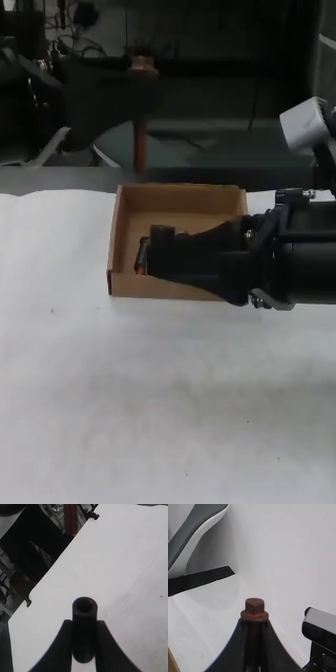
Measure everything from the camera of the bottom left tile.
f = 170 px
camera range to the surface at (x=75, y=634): 10.8 centimetres
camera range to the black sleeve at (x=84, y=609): 10.9 centimetres
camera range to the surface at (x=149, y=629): 29.8 centimetres
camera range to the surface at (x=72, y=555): 60.2 centimetres
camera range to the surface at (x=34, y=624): 51.8 centimetres
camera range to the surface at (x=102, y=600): 40.3 centimetres
